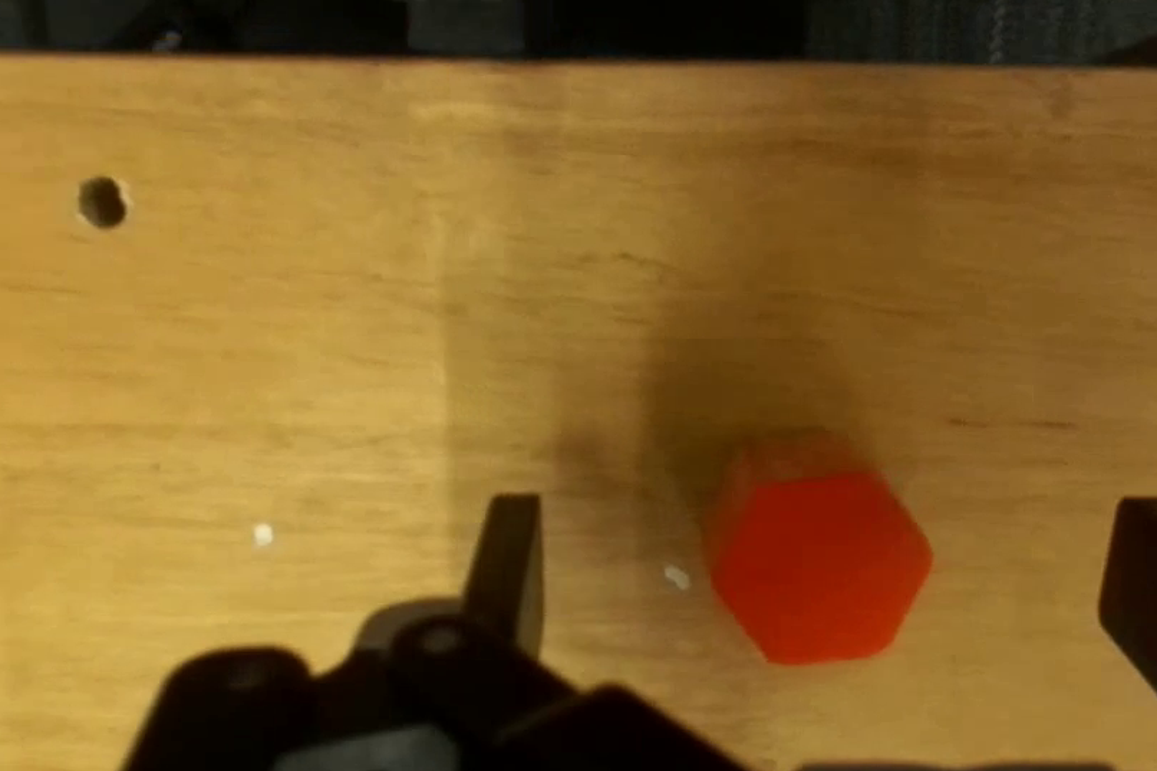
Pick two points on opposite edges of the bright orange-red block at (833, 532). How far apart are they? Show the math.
True size ~ 3.5 cm
Edge pixels: (732, 611), (889, 490)
Apparent size = sqrt((889 - 732)**2 + (611 - 490)**2) = 198 px
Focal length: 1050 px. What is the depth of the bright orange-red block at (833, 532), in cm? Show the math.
Depth = focal length * true size / apparent size = 1050 * 3.5 / 198 = 18.6 cm
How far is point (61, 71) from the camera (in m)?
0.190
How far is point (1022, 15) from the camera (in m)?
0.930
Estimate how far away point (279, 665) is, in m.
0.107
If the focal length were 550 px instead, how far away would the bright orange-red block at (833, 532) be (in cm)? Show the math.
Depth = focal length * true size / apparent size = 550 * 3.5 / 198 = 9.7 cm
